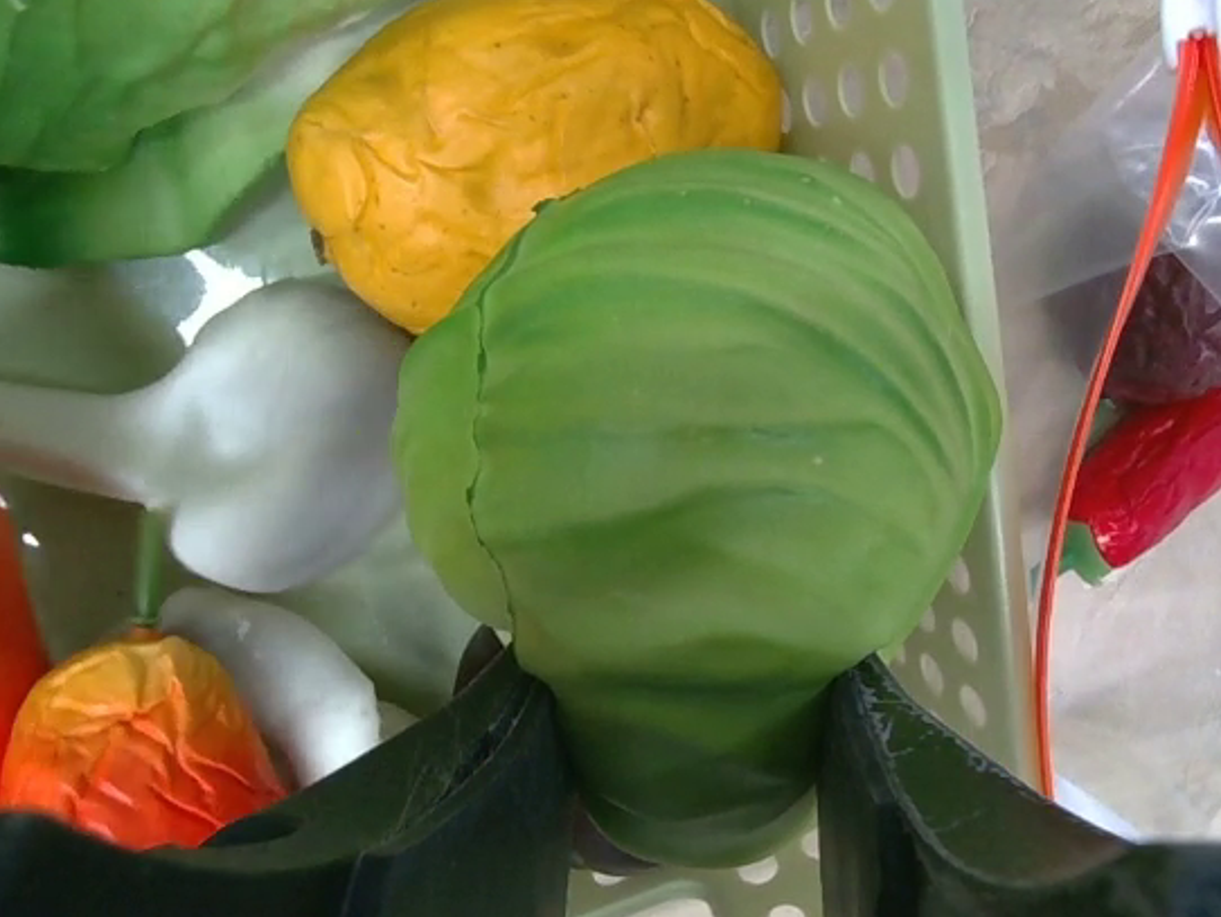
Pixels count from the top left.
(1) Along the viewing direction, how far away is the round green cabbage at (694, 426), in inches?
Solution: 4.1 in
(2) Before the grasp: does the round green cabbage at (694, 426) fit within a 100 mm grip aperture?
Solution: Yep
